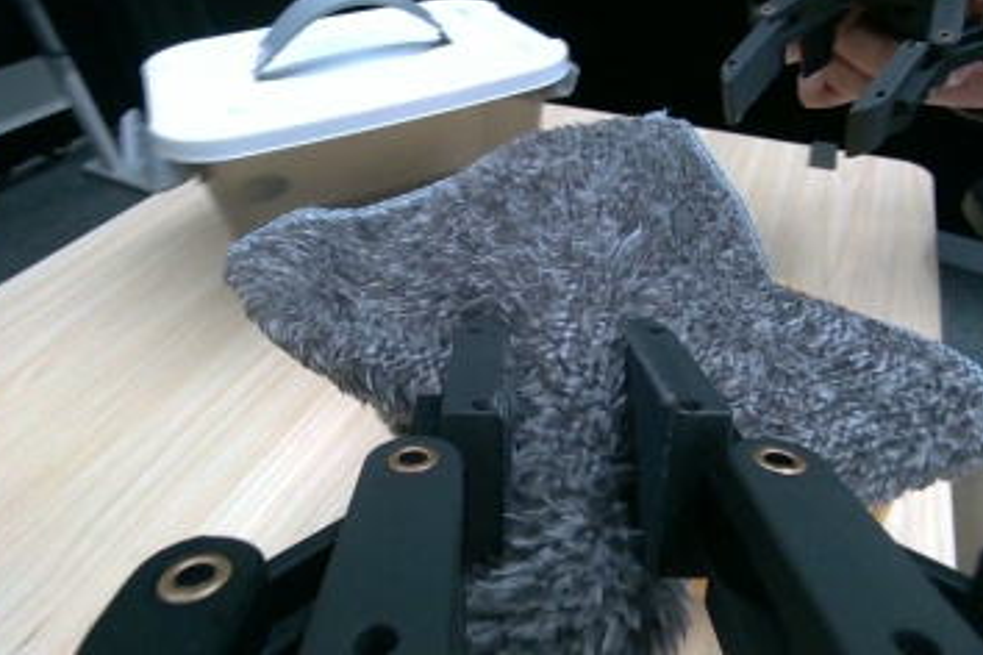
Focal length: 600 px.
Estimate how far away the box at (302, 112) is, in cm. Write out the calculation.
Actual size ≈ 23.1 cm
Edge pixels: (153, 147), (567, 51)
Size in pixels = √((567 − 153)² + (147 − 51)²) = 425 px
Distance = focal length × actual size ÷ size in pixels = 600 × 23.1 ÷ 425 = 32.6 cm
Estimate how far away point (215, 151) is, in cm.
29.3
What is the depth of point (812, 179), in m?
0.490
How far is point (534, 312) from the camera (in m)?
0.117
